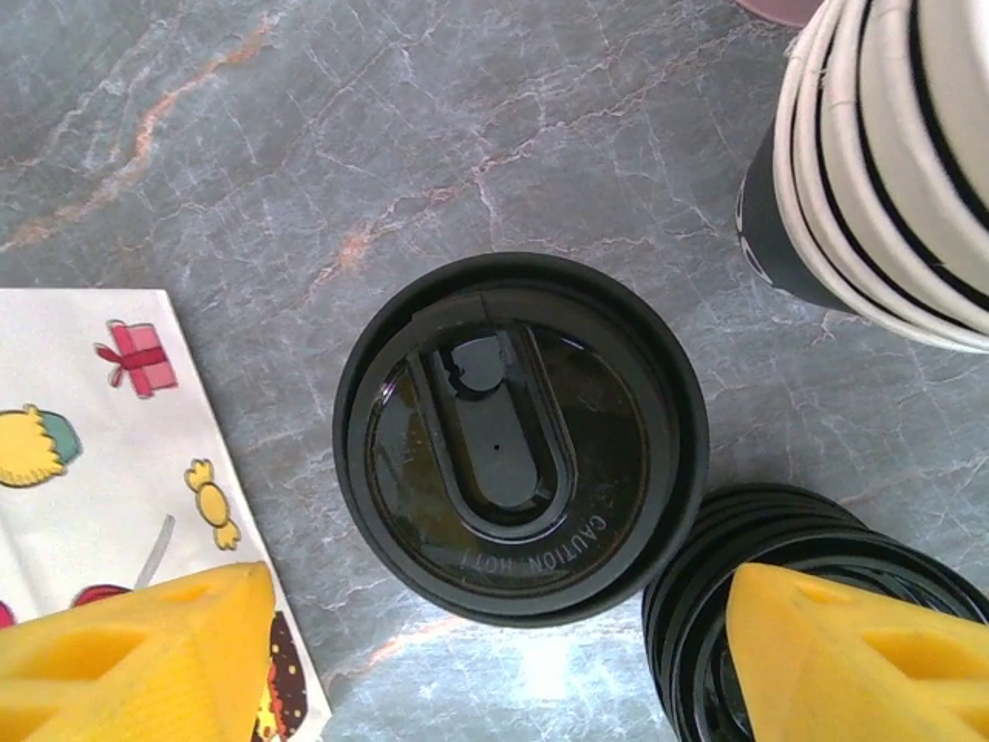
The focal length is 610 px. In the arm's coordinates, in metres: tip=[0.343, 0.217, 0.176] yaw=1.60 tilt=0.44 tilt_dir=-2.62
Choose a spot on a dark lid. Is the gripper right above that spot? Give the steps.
Dark lid: pixel (519, 444)
Spot straight below the gripper: (539, 519)
Gap right in the image ≈ -0.005 m
Gap up in the image ≈ 0.016 m
Image right, in the arm's axes = (cos(yaw), sin(yaw)) = (cos(1.60), sin(1.60)) = (-0.029, 1.000)
Image up, in the arm's axes = (-sin(yaw), cos(yaw)) = (-1.000, -0.029)
Move = gap right * image right + gap up * image up = -0.005 * (-0.029, 1.000) + 0.016 * (-1.000, -0.029) = (-0.016, -0.005) m
New position = tip + move = (0.343, 0.217) + (-0.016, -0.005) = (0.327, 0.212) m
Length of the move = sqrt((-0.016)^2 + (-0.005)^2) = 0.017 m
Lined up (within 0.02 m)? 0.017 < 0.02, so yes
